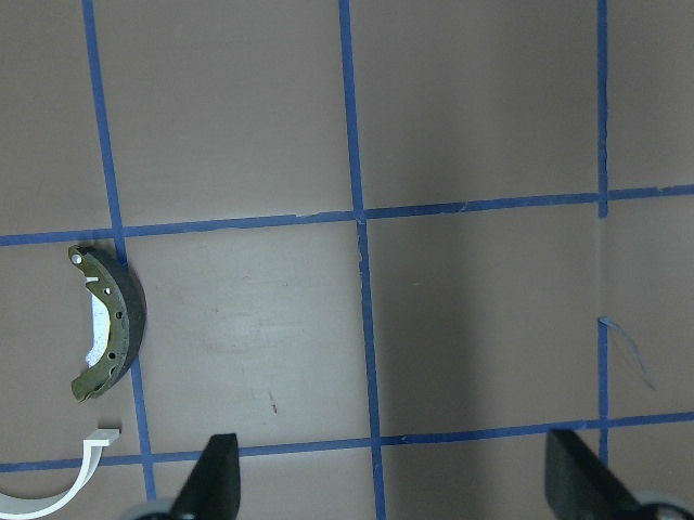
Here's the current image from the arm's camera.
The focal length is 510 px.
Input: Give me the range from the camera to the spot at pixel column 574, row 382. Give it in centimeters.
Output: ~53.6 centimeters.
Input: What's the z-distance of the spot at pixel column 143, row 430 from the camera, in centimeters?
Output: ~53.6 centimeters.
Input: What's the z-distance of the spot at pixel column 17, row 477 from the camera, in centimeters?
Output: ~54.3 centimeters.
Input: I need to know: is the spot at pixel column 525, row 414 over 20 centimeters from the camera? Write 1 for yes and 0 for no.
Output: 1
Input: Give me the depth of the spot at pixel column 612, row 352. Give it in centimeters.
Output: ~53.1 centimeters.
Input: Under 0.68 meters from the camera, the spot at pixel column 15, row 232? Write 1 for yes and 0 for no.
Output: 1
